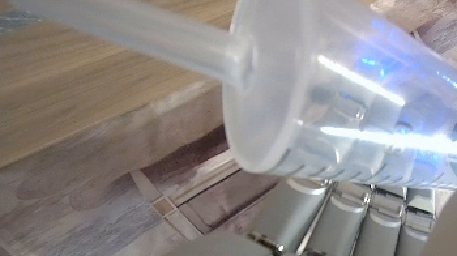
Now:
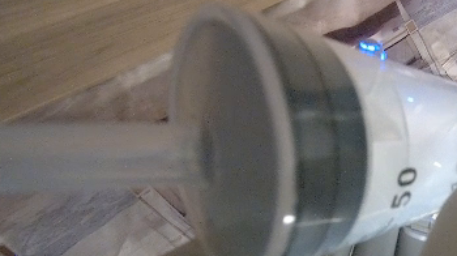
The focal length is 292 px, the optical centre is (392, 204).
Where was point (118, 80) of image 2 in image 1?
[151, 106]
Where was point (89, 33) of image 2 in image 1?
[131, 66]
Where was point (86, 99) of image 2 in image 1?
[121, 125]
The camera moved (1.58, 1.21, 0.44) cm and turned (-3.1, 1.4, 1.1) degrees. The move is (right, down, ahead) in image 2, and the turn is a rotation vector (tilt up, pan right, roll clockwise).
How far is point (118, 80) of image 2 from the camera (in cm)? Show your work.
In image 1: (151, 106)
Lens distortion: small, but non-square pixels can throw off triangulation
Depth by eye ≈ 41.4 cm
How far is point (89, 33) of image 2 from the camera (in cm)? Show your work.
In image 1: (131, 66)
Lens distortion: small, but non-square pixels can throw off triangulation
Depth by eye ≈ 30.5 cm
